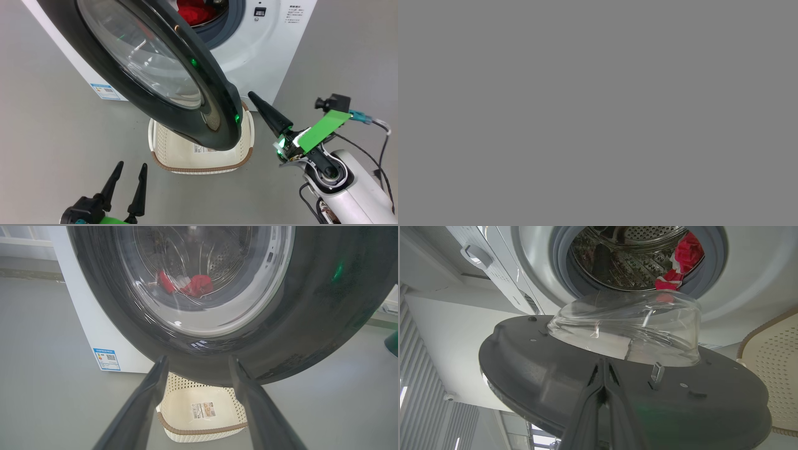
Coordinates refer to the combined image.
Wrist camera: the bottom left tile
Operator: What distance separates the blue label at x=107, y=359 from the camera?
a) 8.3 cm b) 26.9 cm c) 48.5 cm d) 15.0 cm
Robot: c
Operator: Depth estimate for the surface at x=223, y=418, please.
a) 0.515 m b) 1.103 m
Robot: a
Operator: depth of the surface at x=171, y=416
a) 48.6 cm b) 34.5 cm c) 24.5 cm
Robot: a
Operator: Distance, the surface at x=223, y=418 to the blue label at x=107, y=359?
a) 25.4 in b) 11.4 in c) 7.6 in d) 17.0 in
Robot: d
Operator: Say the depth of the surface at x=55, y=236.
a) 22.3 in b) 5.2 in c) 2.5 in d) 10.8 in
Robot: d
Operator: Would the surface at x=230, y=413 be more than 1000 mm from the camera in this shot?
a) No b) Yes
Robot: a
